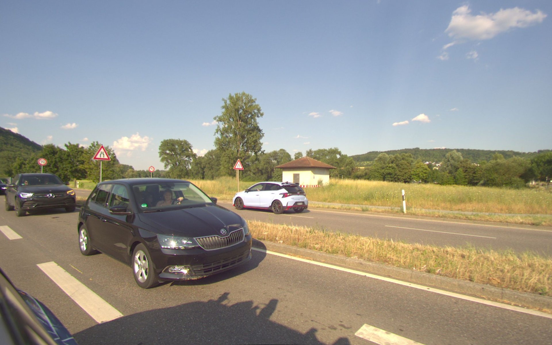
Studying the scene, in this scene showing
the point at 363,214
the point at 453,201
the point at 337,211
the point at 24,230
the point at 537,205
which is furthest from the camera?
the point at 453,201

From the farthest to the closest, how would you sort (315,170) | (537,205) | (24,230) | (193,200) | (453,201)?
1. (315,170)
2. (453,201)
3. (537,205)
4. (24,230)
5. (193,200)

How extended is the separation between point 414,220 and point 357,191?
17.4 metres

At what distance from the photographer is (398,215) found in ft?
41.8

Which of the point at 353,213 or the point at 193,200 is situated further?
the point at 353,213

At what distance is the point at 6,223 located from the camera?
9615 millimetres

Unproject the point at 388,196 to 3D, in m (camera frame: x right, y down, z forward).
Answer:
(8.90, 1.84, 21.85)

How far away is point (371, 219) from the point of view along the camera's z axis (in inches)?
467

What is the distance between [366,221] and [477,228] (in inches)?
137

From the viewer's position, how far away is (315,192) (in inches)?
481

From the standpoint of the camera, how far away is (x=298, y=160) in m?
41.0

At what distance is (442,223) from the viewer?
36.0 feet

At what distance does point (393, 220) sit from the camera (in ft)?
37.9

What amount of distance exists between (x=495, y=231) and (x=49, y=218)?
611 inches

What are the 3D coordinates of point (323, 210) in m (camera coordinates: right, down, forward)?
(2.20, 1.64, 12.29)

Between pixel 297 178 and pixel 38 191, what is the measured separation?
30595mm

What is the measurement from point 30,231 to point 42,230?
0.27 meters

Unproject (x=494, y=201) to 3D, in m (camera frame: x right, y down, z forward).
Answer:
(13.70, 1.82, 17.61)

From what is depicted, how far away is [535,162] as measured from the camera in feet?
231

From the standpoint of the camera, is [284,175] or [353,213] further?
[284,175]

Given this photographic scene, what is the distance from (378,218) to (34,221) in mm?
12954

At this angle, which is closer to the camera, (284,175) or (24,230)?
(24,230)

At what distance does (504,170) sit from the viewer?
227 feet
